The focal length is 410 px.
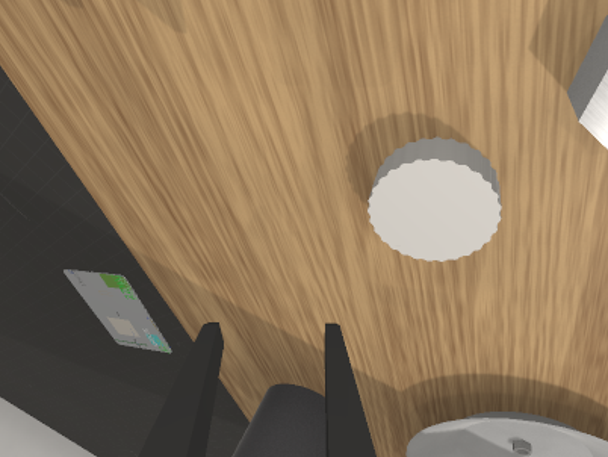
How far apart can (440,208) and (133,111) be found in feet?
0.447

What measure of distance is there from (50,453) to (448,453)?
567mm

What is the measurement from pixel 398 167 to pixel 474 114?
31 mm

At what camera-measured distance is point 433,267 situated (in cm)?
19.0

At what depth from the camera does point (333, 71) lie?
146 mm

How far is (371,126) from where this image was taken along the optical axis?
155mm

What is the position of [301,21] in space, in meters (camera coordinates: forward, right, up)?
(0.138, -0.001, 0.069)

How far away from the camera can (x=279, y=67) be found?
15.1cm

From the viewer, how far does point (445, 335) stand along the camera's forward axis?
21.7 cm

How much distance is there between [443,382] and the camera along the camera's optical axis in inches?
9.63

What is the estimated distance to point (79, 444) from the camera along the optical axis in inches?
23.85

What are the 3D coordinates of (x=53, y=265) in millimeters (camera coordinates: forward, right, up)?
(294, -175, -26)

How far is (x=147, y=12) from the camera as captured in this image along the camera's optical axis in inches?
6.02
